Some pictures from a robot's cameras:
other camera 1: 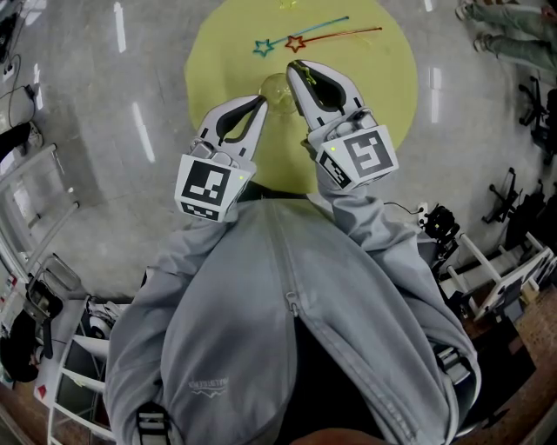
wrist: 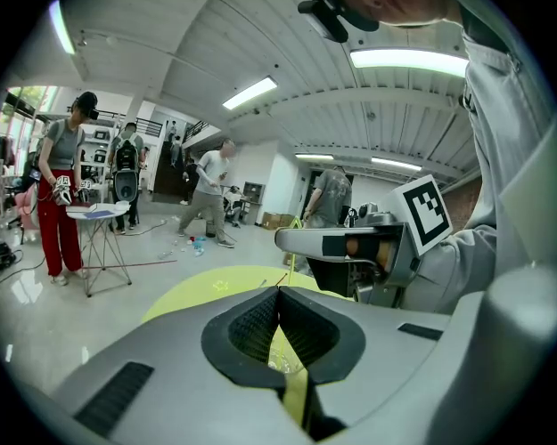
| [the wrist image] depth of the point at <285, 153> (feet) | 14.1 |
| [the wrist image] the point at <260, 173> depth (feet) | 14.2 |
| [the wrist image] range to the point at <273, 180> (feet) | 14.0 |
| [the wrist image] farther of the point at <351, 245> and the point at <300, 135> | point at <300, 135> |
